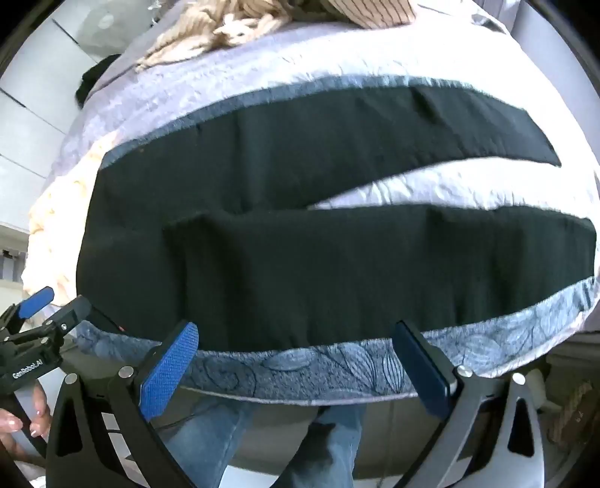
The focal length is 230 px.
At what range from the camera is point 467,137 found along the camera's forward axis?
18.4 centimetres

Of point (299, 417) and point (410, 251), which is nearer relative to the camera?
point (410, 251)

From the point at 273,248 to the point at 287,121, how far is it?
16.5 cm

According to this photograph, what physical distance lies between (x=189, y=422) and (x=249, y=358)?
0.971ft

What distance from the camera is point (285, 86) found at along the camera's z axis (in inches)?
10.05

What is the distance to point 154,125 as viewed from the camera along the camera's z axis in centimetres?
30.5

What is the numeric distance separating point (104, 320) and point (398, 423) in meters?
0.949

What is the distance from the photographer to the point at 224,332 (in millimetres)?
188

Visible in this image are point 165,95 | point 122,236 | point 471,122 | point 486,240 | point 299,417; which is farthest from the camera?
point 299,417

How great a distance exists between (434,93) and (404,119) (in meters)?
0.085

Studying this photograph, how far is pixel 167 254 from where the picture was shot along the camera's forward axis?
22.3cm

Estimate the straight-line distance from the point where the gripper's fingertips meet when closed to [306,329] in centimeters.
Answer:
5.5

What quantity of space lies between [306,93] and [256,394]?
0.350 m

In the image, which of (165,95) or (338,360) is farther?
(165,95)

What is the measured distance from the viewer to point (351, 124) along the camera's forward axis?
0.229m

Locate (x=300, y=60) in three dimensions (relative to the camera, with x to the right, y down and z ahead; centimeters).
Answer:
(0.8, -30.8, 26.8)

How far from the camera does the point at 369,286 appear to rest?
0.176 metres

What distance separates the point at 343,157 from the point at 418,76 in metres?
0.203

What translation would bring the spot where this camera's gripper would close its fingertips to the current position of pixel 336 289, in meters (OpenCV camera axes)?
(0.031, -0.010, 0.049)

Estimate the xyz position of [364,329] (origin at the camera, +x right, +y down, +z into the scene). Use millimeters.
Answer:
(56, 59, 174)

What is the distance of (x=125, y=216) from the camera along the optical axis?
0.828 feet

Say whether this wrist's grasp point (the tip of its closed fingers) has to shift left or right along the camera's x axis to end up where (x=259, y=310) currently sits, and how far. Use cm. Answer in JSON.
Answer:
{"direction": "left", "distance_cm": 3.0}

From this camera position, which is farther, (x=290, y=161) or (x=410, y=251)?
(x=290, y=161)

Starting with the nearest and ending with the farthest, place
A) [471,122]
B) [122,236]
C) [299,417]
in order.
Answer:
[471,122] < [122,236] < [299,417]

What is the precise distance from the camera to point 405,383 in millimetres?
161

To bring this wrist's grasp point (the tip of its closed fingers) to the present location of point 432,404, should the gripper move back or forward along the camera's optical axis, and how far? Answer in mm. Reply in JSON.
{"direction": "back", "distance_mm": 69}

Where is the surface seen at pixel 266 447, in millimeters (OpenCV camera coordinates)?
(-117, 766, 685)
